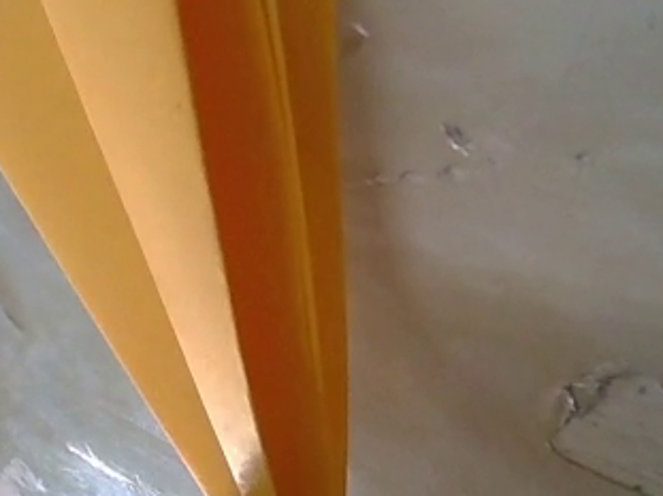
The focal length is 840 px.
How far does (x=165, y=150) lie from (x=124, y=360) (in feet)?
0.139

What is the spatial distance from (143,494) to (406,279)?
78mm

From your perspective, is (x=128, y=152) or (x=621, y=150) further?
(x=128, y=152)

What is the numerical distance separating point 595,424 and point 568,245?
0.058 ft

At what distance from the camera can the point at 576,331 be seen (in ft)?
0.241

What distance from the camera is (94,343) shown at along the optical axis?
12.7cm

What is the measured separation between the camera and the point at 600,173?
2.60 inches

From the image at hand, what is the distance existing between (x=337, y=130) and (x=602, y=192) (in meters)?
0.024

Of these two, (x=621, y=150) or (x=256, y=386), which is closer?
(x=621, y=150)

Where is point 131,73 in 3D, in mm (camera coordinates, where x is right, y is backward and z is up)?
(-20, -82, 17)

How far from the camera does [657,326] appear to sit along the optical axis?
69mm

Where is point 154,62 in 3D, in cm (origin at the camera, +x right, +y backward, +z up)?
(-1.7, -7.9, 1.8)

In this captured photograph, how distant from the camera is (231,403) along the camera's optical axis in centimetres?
8.8

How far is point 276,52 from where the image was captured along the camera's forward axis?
7.4 centimetres

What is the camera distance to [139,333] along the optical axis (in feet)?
0.356

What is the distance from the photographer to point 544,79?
65 mm

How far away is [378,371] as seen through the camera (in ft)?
0.298

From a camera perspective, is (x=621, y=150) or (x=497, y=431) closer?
(x=621, y=150)

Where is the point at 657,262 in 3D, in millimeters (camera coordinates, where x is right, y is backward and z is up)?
(25, -66, -1)

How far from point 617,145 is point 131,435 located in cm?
9.5
